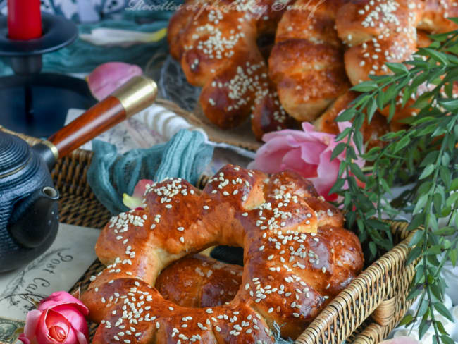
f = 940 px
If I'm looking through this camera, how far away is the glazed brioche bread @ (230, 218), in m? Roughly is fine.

About 0.61 m.

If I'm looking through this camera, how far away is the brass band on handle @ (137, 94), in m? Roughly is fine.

About 0.71 m.

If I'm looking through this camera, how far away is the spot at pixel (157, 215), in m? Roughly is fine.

About 0.62 m.

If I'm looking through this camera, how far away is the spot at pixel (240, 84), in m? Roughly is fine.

About 0.85 m.

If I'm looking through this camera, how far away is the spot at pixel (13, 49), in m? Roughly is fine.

About 0.77 m.

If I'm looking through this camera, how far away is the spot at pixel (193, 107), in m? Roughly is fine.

About 0.91 m.

